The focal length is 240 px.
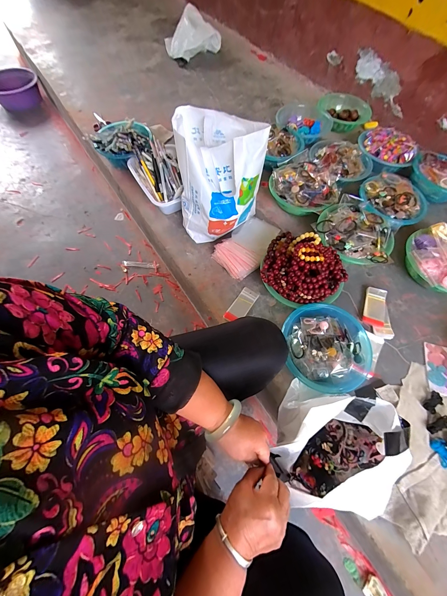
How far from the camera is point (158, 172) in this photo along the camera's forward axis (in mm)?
799

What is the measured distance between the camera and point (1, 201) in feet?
3.799

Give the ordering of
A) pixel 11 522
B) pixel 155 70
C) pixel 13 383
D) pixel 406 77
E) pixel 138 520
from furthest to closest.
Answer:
pixel 155 70 → pixel 406 77 → pixel 138 520 → pixel 13 383 → pixel 11 522

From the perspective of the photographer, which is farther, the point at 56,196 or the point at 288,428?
the point at 56,196

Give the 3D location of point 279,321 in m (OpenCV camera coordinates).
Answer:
(0.167, 0.070, 0.706)

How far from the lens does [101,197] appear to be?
117.8 cm

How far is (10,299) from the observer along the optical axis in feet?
0.681

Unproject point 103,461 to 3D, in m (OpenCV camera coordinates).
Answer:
(-0.103, 0.140, 0.204)

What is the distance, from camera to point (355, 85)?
113.8cm

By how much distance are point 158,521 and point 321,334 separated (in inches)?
20.69

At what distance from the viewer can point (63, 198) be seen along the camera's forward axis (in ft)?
3.791

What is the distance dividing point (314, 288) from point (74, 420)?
57.8cm

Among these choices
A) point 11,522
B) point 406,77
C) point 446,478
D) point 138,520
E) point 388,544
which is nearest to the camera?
point 11,522

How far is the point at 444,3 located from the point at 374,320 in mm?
1128

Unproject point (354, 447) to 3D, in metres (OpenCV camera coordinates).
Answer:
(0.287, 0.328, 0.523)

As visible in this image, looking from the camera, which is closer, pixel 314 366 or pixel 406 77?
pixel 314 366

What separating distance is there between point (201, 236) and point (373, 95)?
1.084 meters

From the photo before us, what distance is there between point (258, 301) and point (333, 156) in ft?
2.121

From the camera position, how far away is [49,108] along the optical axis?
154.2 cm

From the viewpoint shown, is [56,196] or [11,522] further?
[56,196]

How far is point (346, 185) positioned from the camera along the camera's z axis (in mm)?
911

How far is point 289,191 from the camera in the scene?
810 millimetres

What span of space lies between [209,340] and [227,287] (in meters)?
0.340
